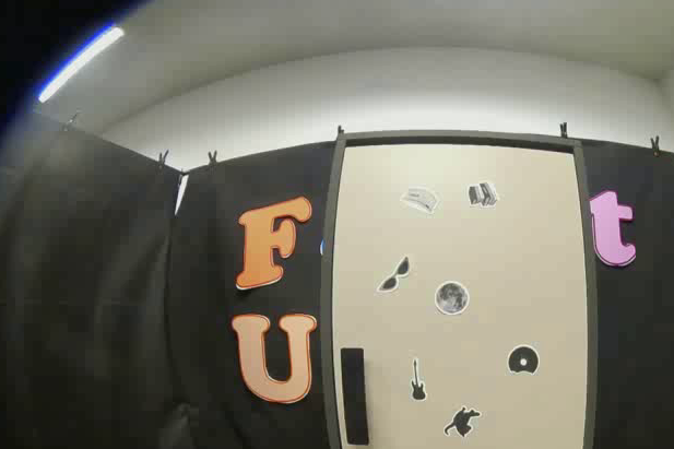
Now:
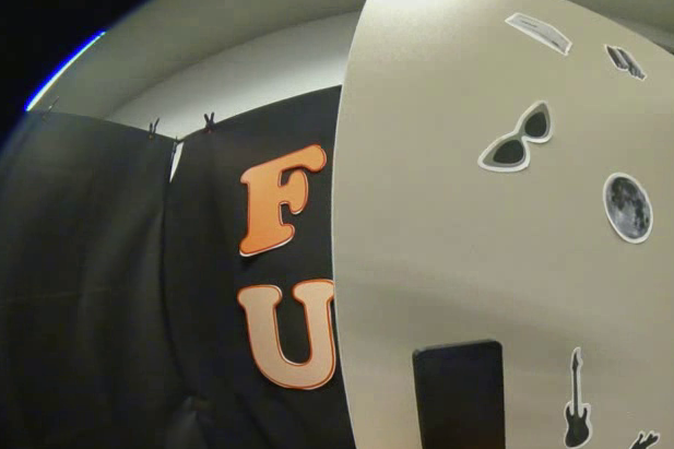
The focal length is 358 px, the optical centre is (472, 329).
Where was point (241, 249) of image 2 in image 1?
[238, 283]
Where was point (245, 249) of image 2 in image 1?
[241, 283]
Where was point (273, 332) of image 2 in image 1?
[260, 354]
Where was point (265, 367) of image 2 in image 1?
[252, 383]
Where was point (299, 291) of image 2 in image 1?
[284, 322]
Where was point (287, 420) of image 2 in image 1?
[266, 427]
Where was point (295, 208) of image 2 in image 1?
[284, 252]
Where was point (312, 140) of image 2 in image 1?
[301, 192]
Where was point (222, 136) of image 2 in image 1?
[223, 175]
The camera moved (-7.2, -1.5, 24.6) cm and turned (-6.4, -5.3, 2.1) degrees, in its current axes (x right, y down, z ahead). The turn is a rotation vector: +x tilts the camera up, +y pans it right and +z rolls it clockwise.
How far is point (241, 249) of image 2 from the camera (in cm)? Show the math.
Match in image 1: (238, 283)
Lens distortion: too large to triangulate
Depth ~ 78.5 cm
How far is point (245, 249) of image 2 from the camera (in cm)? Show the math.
Match in image 1: (241, 283)
Lens distortion: too large to triangulate
Depth ~ 78.5 cm
